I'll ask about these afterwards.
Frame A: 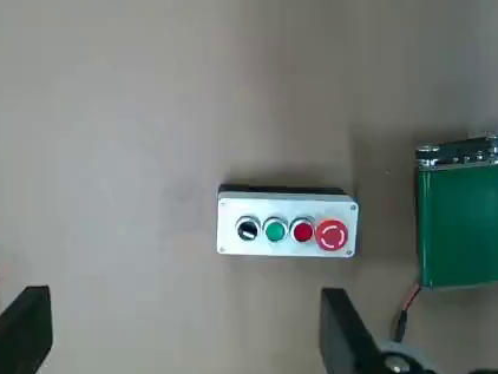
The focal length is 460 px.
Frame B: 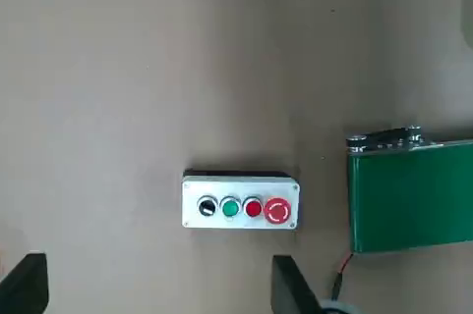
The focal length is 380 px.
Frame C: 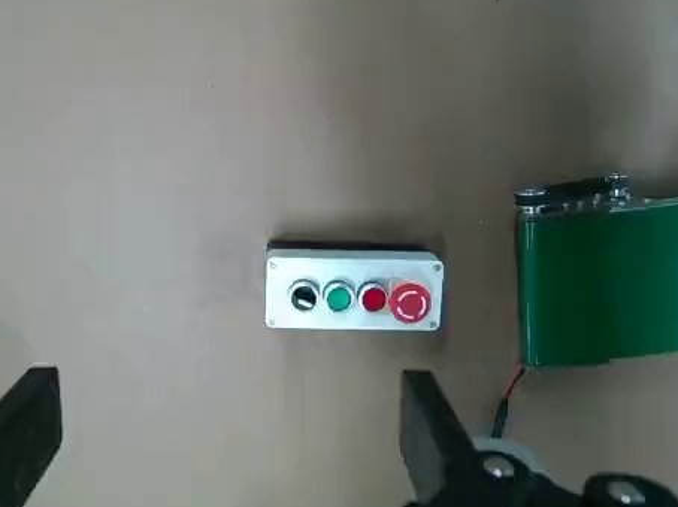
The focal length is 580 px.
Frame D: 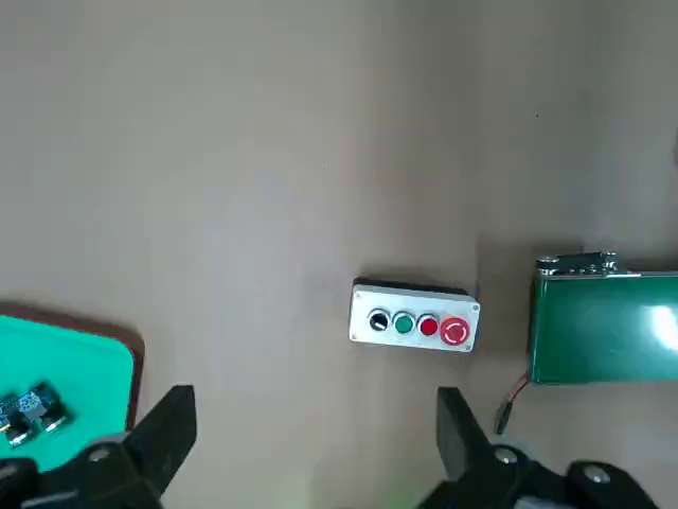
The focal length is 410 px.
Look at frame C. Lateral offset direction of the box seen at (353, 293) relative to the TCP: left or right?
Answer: Right.
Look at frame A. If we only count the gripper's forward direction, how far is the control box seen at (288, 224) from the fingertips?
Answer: 0.390 m.
